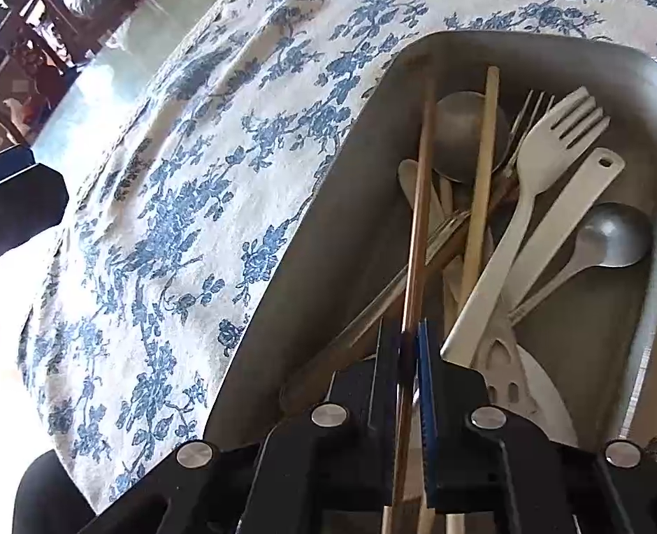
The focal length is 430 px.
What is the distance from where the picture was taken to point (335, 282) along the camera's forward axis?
17.8 centimetres

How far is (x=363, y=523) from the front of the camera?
15.2cm

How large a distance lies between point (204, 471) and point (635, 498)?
7.5 cm

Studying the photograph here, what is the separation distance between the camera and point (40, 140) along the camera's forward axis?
0.603 m

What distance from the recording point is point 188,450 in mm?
76

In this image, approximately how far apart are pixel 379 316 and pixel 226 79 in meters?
0.263

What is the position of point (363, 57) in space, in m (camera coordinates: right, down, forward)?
(0.020, -0.141, 0.267)

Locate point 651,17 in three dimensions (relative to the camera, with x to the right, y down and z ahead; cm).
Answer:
(19.0, -15.0, 17.2)

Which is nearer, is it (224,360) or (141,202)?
(224,360)

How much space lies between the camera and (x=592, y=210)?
0.146 meters

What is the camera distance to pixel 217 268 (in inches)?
9.74

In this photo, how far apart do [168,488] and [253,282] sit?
0.166 m

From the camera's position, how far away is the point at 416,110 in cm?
18.9

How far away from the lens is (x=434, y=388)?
91 mm

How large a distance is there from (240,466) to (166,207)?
255 millimetres

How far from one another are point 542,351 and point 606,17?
207 mm

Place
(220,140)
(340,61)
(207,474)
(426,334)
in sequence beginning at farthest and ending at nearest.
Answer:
(220,140) → (340,61) → (426,334) → (207,474)

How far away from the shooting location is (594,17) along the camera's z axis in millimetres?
193

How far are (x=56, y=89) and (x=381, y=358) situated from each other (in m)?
1.291

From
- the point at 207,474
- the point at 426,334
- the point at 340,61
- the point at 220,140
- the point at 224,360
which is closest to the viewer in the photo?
the point at 207,474

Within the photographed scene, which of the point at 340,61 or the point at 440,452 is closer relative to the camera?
the point at 440,452

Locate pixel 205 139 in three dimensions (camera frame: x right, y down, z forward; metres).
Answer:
(-0.097, -0.094, 0.311)

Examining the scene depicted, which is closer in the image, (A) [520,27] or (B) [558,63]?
(B) [558,63]
